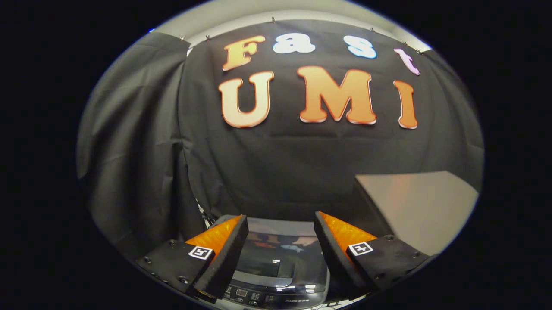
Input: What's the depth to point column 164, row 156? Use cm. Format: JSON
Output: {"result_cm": 55.0}
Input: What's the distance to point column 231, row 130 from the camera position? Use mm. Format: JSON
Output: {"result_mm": 680}
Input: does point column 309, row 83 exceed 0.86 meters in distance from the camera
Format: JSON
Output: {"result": false}
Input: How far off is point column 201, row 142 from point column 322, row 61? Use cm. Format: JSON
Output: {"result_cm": 81.3}
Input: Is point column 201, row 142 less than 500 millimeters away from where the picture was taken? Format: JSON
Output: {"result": false}
